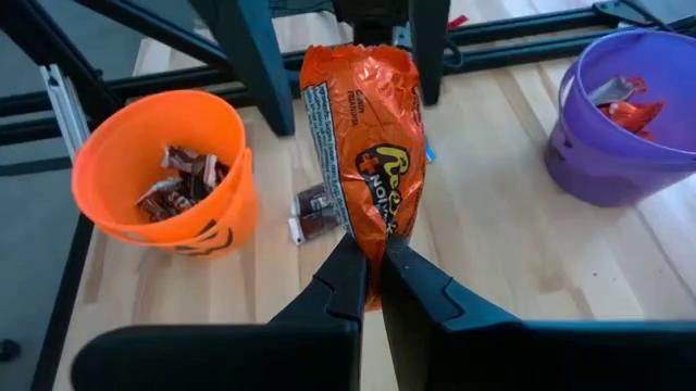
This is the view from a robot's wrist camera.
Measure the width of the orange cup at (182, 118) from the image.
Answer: 14.3 centimeters
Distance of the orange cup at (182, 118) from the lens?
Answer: 35.1 centimeters
